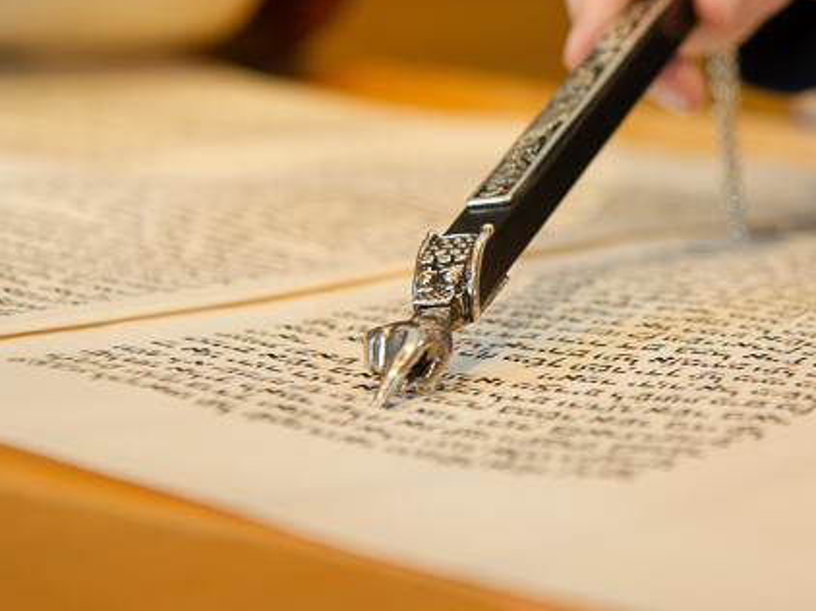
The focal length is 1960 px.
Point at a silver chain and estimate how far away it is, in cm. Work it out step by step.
Location: (728, 136)
Endpoints: (720, 51), (737, 240)
Span in pixels = √((737 − 720)² + (240 − 51)²) = 190 px
Physical span ≈ 5.4 cm
Distance from the camera = focal length × physical span ÷ span in pixels = 1960 × 5.4 ÷ 190 = 55.7 cm
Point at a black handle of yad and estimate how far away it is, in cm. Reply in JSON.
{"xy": [536, 178], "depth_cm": 41.1}
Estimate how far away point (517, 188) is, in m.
0.406
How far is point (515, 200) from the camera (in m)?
0.403
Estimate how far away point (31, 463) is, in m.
0.356
